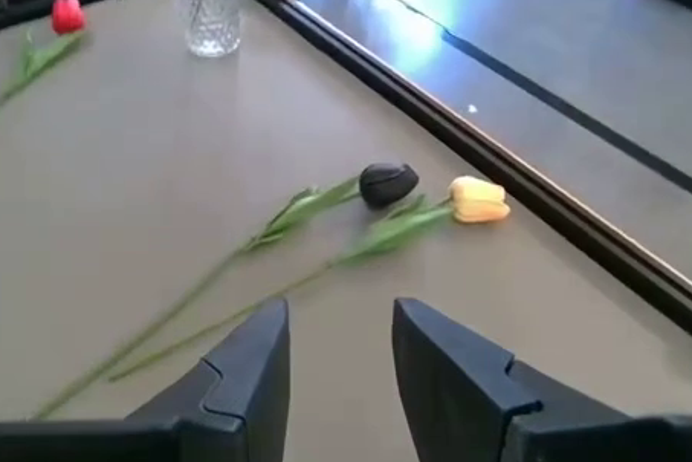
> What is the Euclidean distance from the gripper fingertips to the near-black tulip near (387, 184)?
11.6 in
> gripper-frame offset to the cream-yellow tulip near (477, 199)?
4.8 in to the right, 2.2 in down, 10.8 in forward
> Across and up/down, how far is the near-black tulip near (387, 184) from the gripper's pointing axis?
2.1 in to the right, 1.8 in down
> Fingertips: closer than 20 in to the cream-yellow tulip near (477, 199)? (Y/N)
Y
